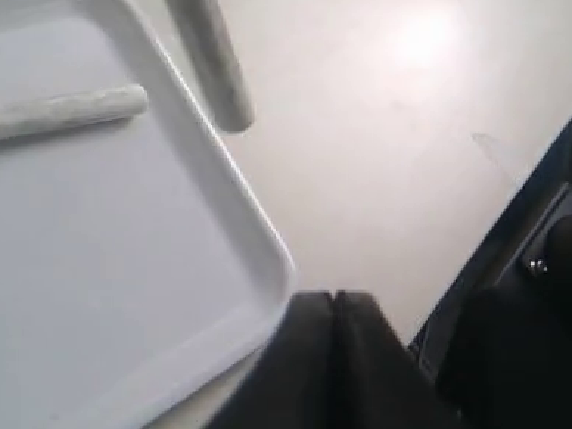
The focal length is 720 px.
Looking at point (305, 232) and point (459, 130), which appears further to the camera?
point (459, 130)

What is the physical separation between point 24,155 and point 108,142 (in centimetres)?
3.6

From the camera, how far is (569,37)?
0.544m

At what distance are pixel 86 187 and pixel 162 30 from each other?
0.324 feet

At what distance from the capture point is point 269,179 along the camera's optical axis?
1.197 feet

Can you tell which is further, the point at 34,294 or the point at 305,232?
the point at 305,232

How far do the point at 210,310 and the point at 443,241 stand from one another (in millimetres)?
146

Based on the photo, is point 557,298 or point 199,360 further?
point 557,298

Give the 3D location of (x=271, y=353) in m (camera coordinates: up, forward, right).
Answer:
(-0.018, 0.096, -0.002)

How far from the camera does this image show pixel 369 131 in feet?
1.339

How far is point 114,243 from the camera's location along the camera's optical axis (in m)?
0.316

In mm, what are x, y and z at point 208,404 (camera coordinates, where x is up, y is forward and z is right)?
(-77, 310, -31)

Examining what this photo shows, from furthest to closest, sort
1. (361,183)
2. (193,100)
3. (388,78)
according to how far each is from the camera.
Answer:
(388,78), (361,183), (193,100)

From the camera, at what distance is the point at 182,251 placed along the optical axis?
0.329m

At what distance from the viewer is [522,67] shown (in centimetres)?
50.1

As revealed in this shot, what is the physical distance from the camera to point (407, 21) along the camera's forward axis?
1.513 ft

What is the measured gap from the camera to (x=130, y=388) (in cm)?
29.7

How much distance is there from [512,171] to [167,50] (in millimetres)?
228

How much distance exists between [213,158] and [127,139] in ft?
0.134

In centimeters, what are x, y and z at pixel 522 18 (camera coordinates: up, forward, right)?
(14.6, 52.4, 17.7)

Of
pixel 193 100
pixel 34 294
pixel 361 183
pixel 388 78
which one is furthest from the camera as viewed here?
pixel 388 78

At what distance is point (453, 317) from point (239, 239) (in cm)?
12.8

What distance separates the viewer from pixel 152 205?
13.02 inches
